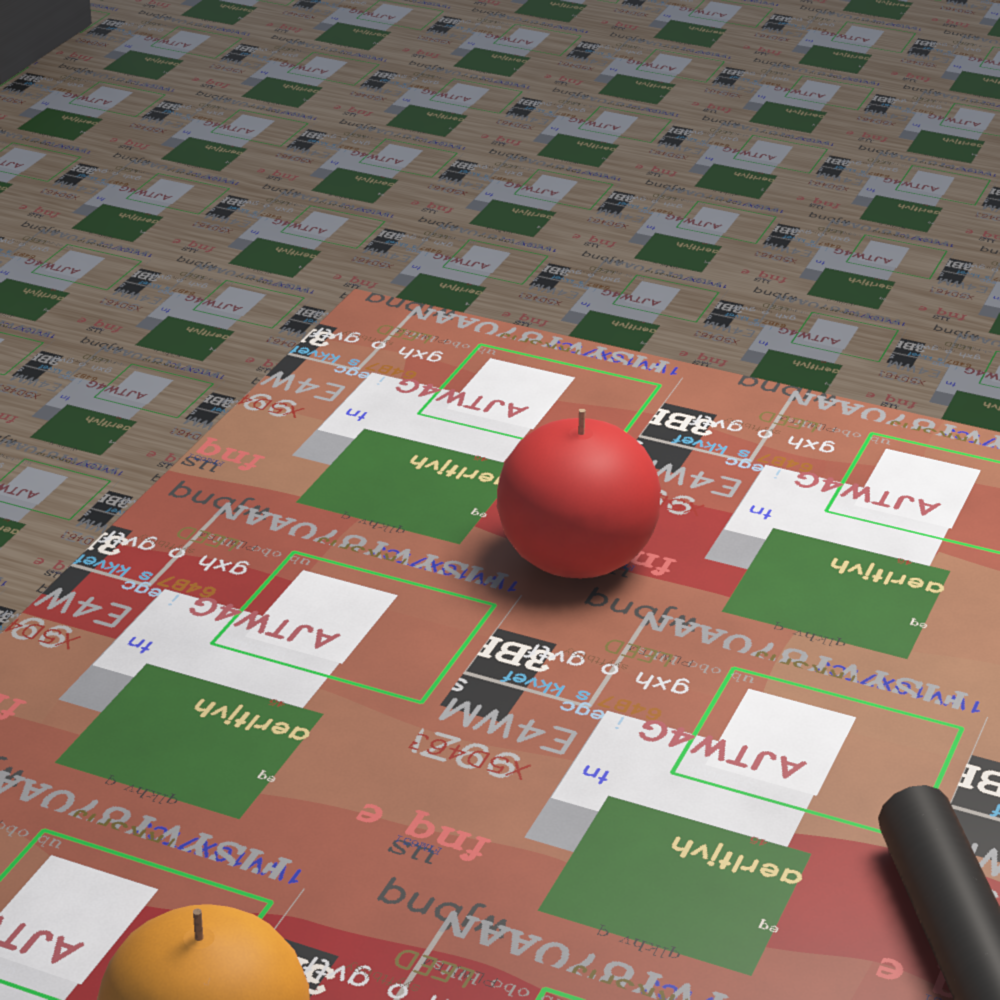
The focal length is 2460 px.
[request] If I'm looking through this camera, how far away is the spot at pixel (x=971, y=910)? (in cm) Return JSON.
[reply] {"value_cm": 76.4}
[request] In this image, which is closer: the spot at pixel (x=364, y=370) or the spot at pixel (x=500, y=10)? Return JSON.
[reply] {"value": "spot at pixel (x=364, y=370)"}
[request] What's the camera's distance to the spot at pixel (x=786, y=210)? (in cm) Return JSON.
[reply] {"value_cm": 264.0}
